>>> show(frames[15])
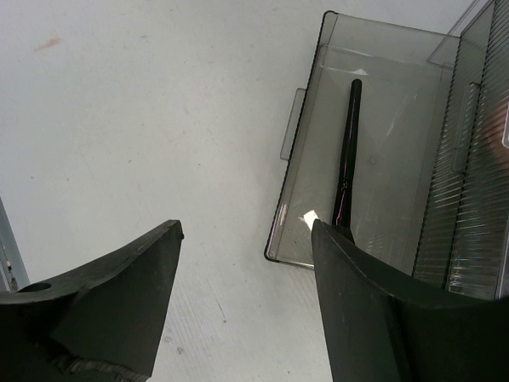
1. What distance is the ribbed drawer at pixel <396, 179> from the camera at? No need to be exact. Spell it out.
thirty-three centimetres
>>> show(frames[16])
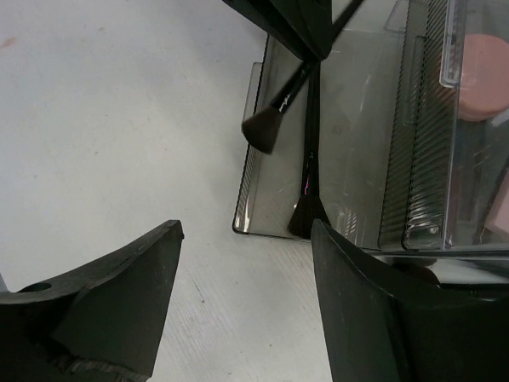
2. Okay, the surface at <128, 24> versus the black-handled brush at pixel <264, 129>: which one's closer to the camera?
the black-handled brush at pixel <264, 129>
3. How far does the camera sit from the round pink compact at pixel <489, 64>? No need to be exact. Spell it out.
twenty-one centimetres
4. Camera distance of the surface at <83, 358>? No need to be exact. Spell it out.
seven centimetres
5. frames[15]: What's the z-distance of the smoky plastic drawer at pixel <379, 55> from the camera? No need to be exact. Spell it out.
thirty-six centimetres
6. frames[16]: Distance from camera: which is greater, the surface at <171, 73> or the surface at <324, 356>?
the surface at <171, 73>
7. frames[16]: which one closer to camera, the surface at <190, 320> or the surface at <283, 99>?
the surface at <283, 99>
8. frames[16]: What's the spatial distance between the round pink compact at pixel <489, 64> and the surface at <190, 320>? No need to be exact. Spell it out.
thirty-one centimetres
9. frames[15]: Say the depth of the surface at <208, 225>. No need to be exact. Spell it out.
thirty-three centimetres
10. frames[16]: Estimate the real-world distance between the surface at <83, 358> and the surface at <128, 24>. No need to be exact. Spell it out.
thirty-nine centimetres
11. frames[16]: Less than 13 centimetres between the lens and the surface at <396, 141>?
no
